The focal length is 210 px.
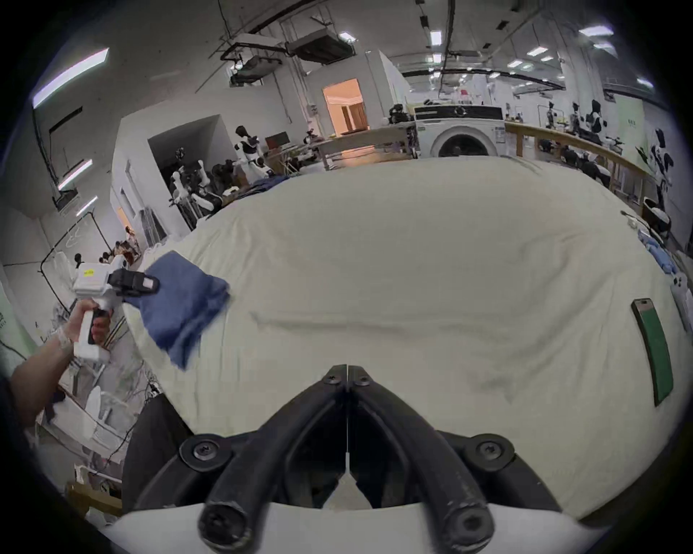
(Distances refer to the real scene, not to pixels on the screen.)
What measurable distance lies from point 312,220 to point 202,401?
0.423 meters

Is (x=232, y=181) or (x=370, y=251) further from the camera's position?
(x=232, y=181)

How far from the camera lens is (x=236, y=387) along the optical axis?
186 mm

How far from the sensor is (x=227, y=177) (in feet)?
11.986

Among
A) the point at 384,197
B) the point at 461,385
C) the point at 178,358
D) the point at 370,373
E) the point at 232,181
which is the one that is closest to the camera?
the point at 461,385

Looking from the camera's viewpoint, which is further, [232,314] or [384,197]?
[384,197]

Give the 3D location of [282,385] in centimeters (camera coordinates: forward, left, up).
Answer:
(18.0, 6.4, -10.8)

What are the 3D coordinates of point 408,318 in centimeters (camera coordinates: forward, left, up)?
(20.6, -6.4, -4.3)

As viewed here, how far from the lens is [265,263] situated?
14.70 inches

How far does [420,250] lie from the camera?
287 millimetres

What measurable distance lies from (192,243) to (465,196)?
936 mm

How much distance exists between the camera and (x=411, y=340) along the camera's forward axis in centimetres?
18.7

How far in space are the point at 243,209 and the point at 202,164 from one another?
2740 millimetres

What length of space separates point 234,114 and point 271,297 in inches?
225.52

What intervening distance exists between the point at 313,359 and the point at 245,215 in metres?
0.697

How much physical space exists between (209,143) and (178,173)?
9.239 ft

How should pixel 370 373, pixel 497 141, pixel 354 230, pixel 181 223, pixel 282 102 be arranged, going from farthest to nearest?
1. pixel 282 102
2. pixel 181 223
3. pixel 497 141
4. pixel 354 230
5. pixel 370 373

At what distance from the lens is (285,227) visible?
0.486 meters

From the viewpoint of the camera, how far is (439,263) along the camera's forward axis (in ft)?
0.839

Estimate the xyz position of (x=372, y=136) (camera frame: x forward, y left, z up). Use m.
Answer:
(1.249, -0.185, 1.010)

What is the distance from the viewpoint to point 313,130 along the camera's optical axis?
3229mm

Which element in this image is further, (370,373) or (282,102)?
(282,102)

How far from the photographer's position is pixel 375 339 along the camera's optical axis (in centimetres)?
19.8
